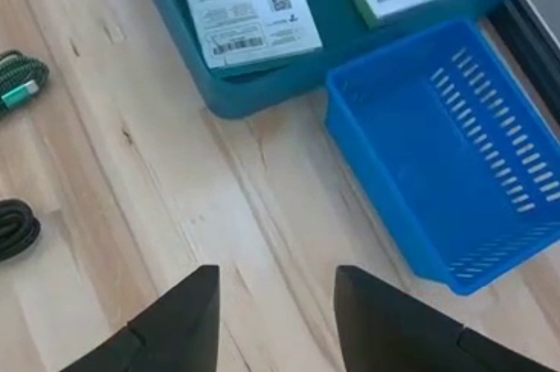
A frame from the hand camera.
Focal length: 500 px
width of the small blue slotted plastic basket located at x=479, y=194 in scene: 11.7 cm
